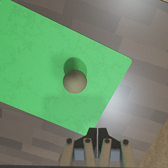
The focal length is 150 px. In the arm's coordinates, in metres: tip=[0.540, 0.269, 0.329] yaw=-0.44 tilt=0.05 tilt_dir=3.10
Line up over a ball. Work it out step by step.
Ball: pixel (74, 81)
Spot straight below the gripper: (102, 65)
Offset right in the picture ≈ -0.059 m
Offset up in the picture ≈ -0.023 m
Picture right, in the arm's axes = (cos(yaw), sin(yaw)) = (cos(-0.44), sin(-0.44)) = (0.905, -0.426)
Picture up, in the arm's axes = (-sin(yaw), cos(yaw)) = (0.426, 0.905)
Move = offset right × picture right + offset up × picture up = -0.059 × (0.905, -0.426) + (-0.023) × (0.426, 0.905) = (-0.063, 0.004) m
Goal = tip + move = (0.540, 0.269) + (-0.063, 0.004) = (0.477, 0.273) m
Length of the move = √((-0.063)² + 0.004²) = 0.063 m
Lined up already (within 0.02 m)? 0.063 ≥ 0.02, so no
